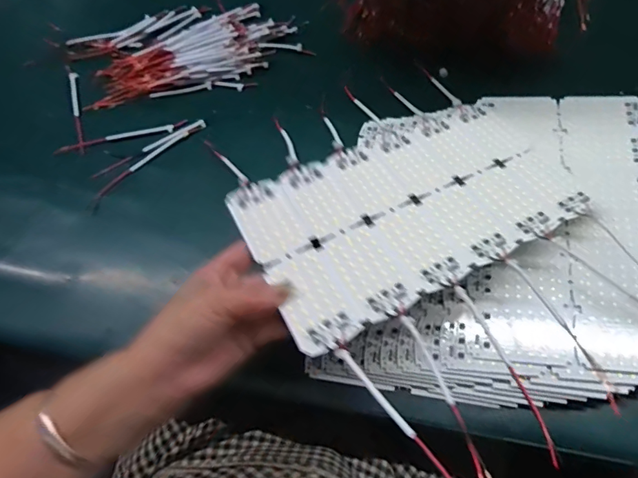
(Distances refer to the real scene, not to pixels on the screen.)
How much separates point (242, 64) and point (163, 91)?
0.101 metres

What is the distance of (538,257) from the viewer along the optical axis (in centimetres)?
40.2

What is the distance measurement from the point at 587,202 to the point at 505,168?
0.271 ft

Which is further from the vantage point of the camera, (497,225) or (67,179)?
(67,179)

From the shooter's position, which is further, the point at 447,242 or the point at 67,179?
the point at 67,179

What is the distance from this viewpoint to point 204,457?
463 mm

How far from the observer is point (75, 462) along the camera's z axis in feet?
1.113

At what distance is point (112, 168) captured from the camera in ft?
1.821

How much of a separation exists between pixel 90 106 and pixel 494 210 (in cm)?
49.6

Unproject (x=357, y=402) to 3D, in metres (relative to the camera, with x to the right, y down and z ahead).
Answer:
(0.039, 0.155, 0.441)

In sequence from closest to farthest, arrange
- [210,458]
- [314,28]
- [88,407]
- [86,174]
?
[88,407], [210,458], [86,174], [314,28]

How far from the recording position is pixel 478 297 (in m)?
0.401

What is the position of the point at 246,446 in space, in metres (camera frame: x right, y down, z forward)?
(-0.066, 0.200, 0.467)

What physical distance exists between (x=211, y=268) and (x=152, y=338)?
0.068 metres

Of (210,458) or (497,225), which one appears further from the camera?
(210,458)

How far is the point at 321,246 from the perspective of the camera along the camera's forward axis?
39.4 cm

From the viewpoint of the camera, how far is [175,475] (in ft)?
1.465

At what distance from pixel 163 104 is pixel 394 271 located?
15.01 inches

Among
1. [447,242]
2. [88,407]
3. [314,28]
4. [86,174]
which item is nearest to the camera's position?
[88,407]

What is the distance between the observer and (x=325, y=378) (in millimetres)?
414

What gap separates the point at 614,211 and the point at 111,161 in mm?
535

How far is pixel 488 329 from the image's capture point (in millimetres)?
385

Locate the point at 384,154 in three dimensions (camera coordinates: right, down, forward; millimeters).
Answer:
(68, -85, 456)
